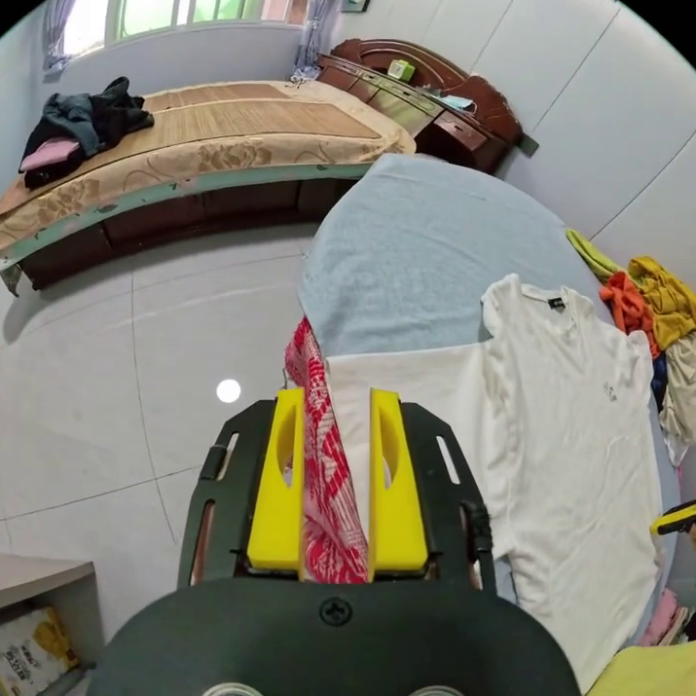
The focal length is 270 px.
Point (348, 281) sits one foot from the camera.
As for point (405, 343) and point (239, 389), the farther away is point (239, 389).
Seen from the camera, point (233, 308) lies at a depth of five feet.
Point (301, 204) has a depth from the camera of six feet.
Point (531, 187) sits four feet from the camera.
